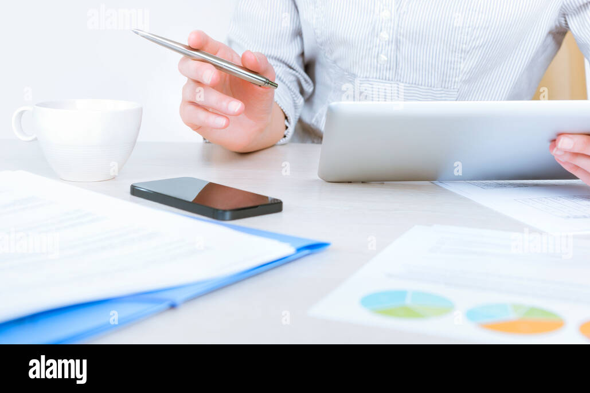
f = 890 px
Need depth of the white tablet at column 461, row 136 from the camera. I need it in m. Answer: It's 0.641 m away.
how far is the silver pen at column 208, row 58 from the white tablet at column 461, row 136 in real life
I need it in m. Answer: Close to 0.195 m.
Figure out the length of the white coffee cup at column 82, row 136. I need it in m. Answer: Looks like 0.090 m.
